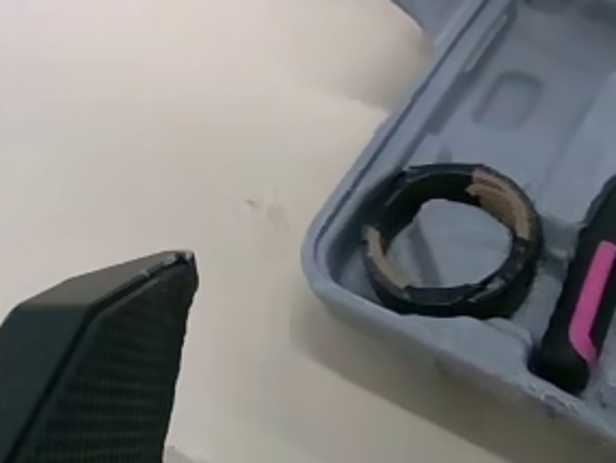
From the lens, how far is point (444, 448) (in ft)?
0.592

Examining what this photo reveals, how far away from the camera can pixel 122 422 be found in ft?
0.268

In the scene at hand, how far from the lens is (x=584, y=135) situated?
0.699 feet

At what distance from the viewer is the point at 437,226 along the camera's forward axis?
0.680ft

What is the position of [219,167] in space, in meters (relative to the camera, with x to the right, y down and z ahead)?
(-0.025, -0.018, 0.243)

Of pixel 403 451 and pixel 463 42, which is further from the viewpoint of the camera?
pixel 463 42

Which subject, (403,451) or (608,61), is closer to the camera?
(403,451)

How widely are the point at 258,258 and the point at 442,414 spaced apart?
0.210ft

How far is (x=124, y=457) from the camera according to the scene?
8.2 centimetres

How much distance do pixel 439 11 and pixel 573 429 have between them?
0.124m

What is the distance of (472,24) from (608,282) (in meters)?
0.092

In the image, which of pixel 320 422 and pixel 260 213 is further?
pixel 260 213

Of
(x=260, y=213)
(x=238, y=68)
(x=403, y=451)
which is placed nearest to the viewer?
(x=403, y=451)

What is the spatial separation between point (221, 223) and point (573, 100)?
0.332 feet

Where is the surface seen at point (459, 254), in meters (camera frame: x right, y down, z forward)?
(0.036, 0.006, 0.202)

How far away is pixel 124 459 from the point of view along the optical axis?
3.23 inches

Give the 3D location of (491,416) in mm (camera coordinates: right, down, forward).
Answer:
(40, 40, 182)

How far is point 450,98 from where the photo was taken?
0.742 feet

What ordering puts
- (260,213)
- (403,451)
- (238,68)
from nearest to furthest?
(403,451), (260,213), (238,68)

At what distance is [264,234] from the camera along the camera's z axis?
0.225 meters

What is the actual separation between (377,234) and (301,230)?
2.7 cm

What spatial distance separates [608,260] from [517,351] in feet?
0.098

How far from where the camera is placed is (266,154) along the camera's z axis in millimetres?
242
